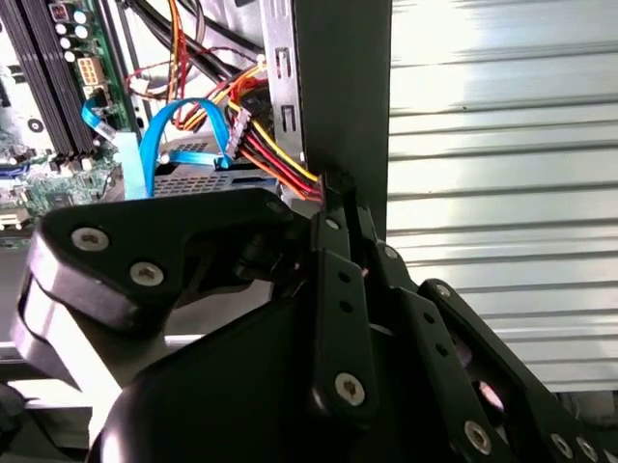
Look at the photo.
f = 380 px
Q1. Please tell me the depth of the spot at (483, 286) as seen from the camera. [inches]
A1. 16.4 inches

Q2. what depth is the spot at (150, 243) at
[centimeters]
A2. 7.9 centimeters

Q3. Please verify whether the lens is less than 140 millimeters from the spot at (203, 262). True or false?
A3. true

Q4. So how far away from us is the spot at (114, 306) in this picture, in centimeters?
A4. 6.8 centimeters

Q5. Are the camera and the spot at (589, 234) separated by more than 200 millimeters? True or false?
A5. true

